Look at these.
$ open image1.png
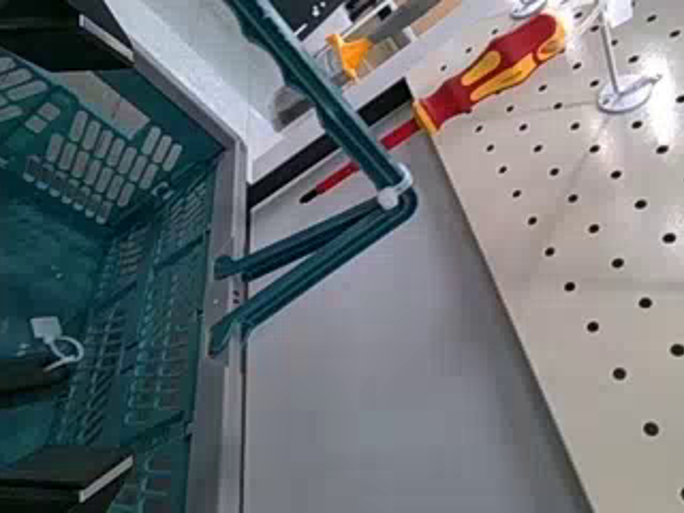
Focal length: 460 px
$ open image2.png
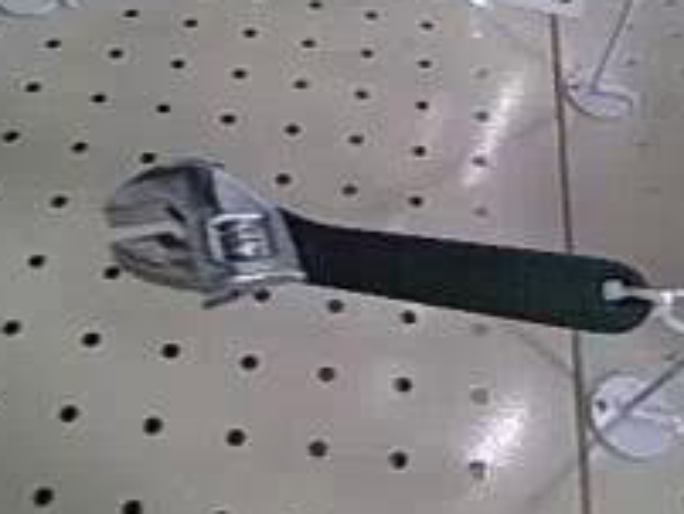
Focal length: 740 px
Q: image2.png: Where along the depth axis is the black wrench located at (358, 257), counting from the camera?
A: Approx. 191 mm.
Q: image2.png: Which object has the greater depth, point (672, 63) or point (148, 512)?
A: Point (672, 63).
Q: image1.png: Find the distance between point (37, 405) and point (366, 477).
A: Approx. 212 mm.
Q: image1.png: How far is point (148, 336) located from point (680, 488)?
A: Approx. 280 mm.
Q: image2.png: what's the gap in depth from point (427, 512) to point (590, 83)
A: Approx. 123 mm.
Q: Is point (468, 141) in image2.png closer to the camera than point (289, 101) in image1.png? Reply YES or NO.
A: YES.
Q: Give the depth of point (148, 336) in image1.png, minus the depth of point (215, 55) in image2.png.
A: -72 mm.
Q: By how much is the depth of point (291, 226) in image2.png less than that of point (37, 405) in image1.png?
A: 94 mm.
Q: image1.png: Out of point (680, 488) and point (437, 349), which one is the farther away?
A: Point (437, 349).
